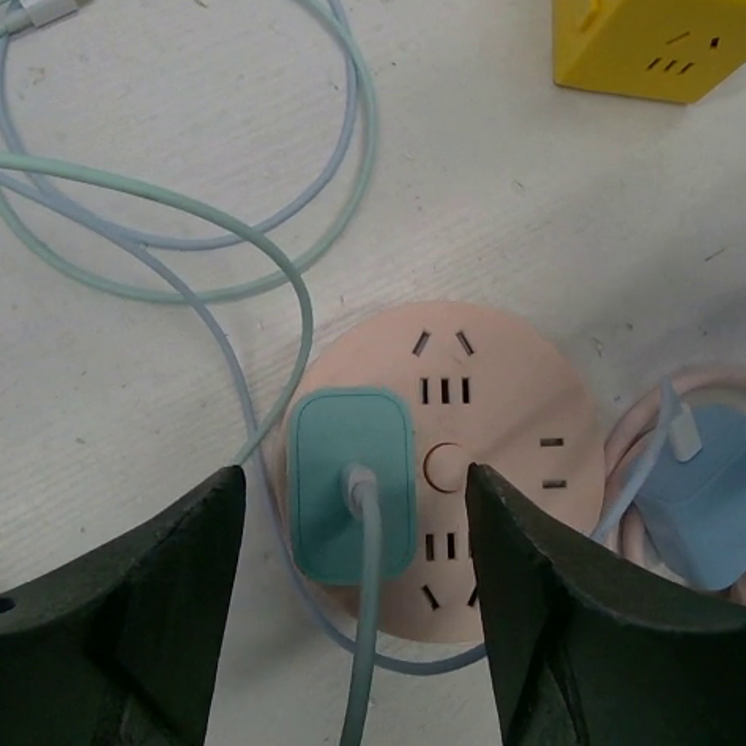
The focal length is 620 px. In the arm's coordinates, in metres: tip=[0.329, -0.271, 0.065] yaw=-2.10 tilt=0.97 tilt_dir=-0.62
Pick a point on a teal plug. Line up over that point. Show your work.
Teal plug: at (341, 429)
Going straight down, the gripper lands at: (355, 473)
Offset right in the picture ~ -0.003 m
Offset up in the picture ~ 0.011 m
Picture right, in the arm's axes = (cos(yaw), sin(yaw)) = (cos(-2.10), sin(-2.10)) = (-0.505, -0.863)
Picture up, in the arm's axes = (-sin(yaw), cos(yaw)) = (0.863, -0.505)
Move = offset right * picture right + offset up * picture up = -0.003 * (-0.505, -0.863) + 0.011 * (0.863, -0.505) = (0.011, -0.003) m
Goal = tip + move = (0.329, -0.271) + (0.011, -0.003) = (0.340, -0.274) m
Distance to move = sqrt(0.011**2 + (-0.003)**2) = 0.011 m
Lined up before moving (within 0.02 m)? 0.011 < 0.02, so yes
